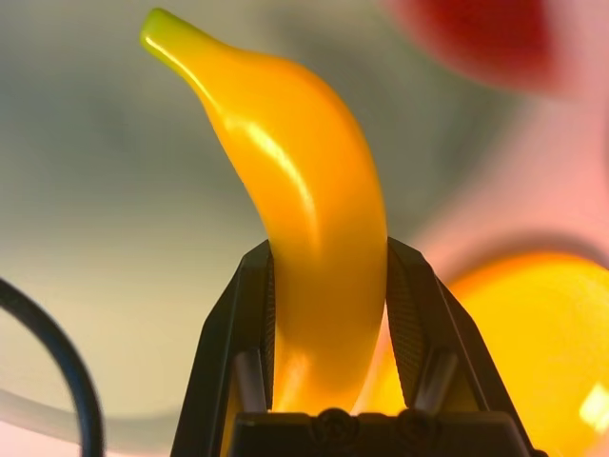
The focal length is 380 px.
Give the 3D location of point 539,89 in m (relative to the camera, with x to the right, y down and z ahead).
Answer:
(0.123, -0.071, 0.190)

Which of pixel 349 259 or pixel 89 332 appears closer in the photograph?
pixel 349 259

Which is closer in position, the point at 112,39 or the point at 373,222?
the point at 373,222

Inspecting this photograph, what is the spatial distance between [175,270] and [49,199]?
64 millimetres

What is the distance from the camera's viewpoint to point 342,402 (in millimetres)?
115

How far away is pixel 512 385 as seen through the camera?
9.59 inches

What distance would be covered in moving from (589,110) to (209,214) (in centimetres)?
20.7

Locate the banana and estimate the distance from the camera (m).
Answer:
[304,237], 0.101 m

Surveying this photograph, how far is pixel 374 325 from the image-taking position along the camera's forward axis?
0.11 metres

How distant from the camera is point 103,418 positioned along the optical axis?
20.6 centimetres

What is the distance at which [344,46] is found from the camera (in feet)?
0.55

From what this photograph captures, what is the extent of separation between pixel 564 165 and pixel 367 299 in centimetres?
17.1

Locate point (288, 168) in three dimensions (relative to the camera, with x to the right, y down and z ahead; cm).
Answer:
(-0.3, -1.5, 9.6)

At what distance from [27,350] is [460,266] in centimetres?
23.4

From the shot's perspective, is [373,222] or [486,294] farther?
[486,294]

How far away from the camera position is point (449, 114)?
7.34 inches

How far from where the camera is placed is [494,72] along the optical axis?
18.4 cm

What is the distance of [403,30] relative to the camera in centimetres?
17.0
